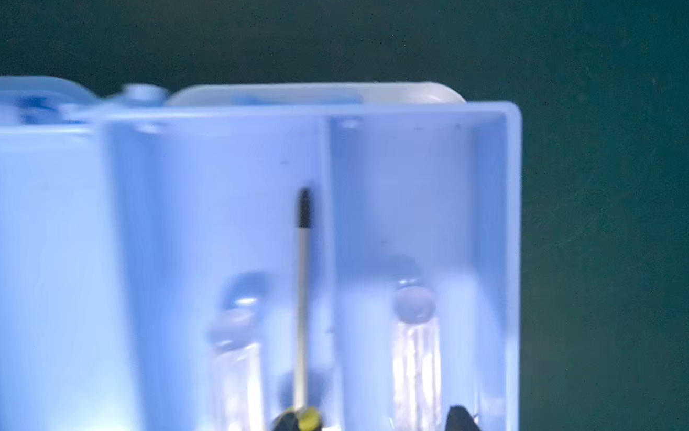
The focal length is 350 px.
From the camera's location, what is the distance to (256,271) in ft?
0.48

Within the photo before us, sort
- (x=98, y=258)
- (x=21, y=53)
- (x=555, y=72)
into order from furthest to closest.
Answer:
(x=555, y=72) > (x=21, y=53) > (x=98, y=258)

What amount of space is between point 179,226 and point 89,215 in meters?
0.03

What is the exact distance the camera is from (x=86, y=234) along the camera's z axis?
0.14 metres

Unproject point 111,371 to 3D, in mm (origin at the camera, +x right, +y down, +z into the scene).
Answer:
(-92, 58, 141)

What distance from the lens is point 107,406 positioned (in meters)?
0.14

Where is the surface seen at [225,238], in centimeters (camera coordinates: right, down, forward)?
(-4.7, 0.9, 14.3)

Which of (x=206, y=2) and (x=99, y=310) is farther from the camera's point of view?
(x=206, y=2)

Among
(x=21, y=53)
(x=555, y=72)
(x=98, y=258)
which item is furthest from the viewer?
(x=555, y=72)

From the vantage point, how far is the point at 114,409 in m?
0.14

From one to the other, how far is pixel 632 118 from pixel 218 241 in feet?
0.95

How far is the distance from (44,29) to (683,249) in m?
0.45

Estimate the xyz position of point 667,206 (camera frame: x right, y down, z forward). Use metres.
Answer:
(0.248, -0.006, 0.255)

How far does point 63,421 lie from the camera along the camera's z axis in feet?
0.46

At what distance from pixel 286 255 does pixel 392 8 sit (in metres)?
0.17

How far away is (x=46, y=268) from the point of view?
0.443ft

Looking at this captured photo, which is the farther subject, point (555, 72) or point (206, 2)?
point (555, 72)

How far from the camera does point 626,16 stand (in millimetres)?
241

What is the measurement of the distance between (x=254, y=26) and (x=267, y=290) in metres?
0.15

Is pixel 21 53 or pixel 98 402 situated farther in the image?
pixel 21 53

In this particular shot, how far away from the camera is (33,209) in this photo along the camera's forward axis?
0.435 feet

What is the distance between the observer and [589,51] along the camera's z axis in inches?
9.45

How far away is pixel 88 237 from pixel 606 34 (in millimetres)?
321
